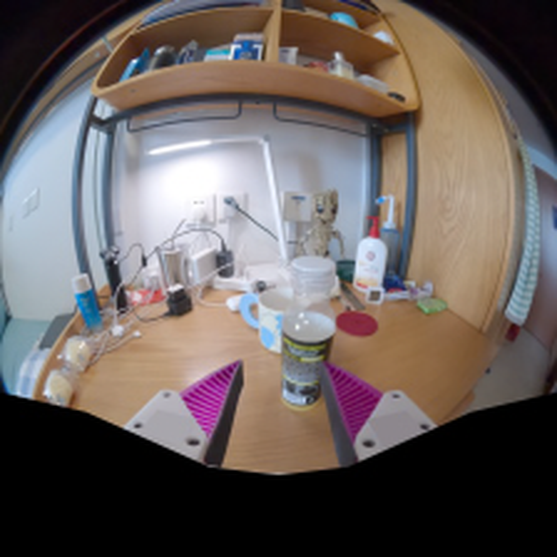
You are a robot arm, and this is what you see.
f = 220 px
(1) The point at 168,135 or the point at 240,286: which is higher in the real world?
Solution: The point at 168,135.
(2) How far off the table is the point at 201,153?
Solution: 14.5 in.
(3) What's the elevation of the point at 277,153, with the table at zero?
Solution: 14.4 in.
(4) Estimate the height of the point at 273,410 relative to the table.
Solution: 0.0 in.
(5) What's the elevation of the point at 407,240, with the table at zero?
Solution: 5.3 in.
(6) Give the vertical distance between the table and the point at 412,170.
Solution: 13.5 in.
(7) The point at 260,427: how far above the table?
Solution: 0.0 in.
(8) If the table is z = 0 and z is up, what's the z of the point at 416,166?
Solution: 14.2 in.
